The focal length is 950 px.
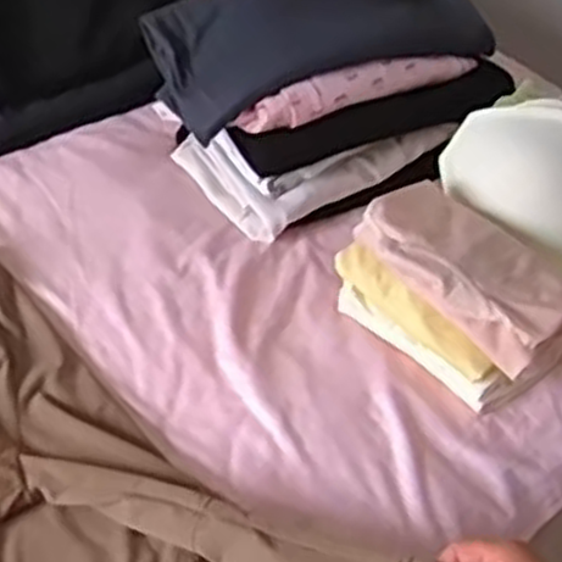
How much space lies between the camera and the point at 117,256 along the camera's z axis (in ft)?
2.895

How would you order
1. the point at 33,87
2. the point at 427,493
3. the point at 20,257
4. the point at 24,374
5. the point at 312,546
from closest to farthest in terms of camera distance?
the point at 312,546 → the point at 427,493 → the point at 24,374 → the point at 20,257 → the point at 33,87

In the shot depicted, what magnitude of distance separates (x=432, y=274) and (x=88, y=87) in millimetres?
450

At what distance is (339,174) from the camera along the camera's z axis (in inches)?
35.76

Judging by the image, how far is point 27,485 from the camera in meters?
0.711

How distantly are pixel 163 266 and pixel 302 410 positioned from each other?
7.95 inches

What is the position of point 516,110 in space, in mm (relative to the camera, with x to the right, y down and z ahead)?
(212, -154, 845)

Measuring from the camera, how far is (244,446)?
0.751 metres

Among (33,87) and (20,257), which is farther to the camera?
(33,87)

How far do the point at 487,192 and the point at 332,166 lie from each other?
0.493 feet

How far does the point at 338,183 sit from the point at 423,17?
0.181m

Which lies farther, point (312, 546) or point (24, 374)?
point (24, 374)

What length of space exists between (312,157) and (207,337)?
0.209 metres

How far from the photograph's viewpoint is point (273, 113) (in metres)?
0.852

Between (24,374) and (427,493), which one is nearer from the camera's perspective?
(427,493)

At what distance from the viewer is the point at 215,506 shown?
2.196ft

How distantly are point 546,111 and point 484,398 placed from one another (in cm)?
27.0

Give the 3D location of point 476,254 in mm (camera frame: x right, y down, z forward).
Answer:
(162, -22, 781)

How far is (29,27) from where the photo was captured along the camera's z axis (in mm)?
1007

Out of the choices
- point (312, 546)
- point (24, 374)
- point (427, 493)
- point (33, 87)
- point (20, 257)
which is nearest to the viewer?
point (312, 546)

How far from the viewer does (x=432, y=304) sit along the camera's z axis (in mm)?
765

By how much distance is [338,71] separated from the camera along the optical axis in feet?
2.844

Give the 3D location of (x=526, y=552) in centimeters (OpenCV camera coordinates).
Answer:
(15.2, 16.9, 57.5)
